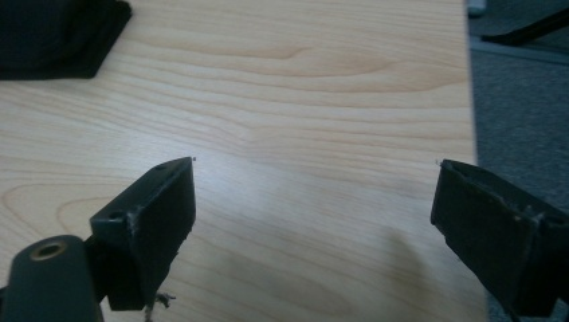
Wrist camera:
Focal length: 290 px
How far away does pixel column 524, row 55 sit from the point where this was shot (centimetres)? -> 101.0 centimetres
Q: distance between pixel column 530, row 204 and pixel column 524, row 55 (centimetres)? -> 128.4 centimetres
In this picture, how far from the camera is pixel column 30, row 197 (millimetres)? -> 130 millimetres
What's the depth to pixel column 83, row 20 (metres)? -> 0.187 metres
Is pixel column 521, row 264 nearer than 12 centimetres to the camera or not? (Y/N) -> Y
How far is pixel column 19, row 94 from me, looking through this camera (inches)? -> 6.7 inches
